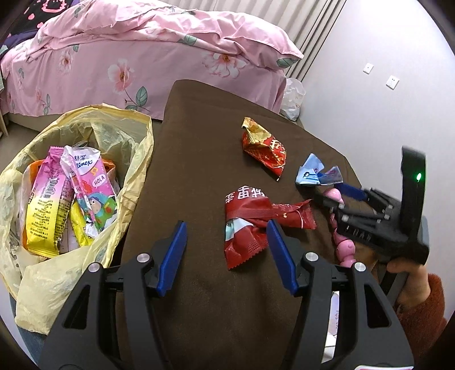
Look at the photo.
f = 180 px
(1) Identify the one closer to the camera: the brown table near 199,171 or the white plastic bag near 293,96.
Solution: the brown table
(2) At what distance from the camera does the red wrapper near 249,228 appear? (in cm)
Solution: approximately 13.5 centimetres
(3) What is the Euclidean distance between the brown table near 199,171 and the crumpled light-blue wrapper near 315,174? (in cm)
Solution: approximately 16.9 centimetres
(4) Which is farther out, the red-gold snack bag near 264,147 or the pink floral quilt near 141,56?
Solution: the pink floral quilt
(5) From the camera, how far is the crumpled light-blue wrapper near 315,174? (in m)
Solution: approximately 0.234 metres
